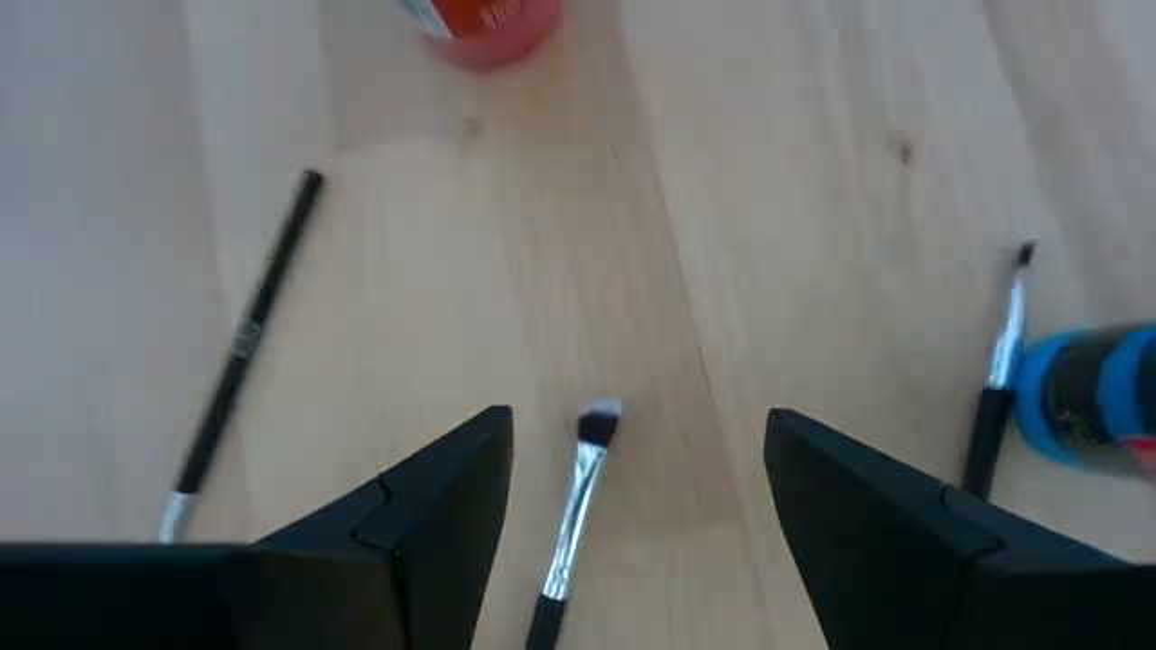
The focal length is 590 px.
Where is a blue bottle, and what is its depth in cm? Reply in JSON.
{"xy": [1084, 389], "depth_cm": 11.9}
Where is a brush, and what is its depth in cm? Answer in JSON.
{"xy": [575, 506], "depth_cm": 15.9}
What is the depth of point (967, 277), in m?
0.15
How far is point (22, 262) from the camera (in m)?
0.20
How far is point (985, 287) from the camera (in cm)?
14.9
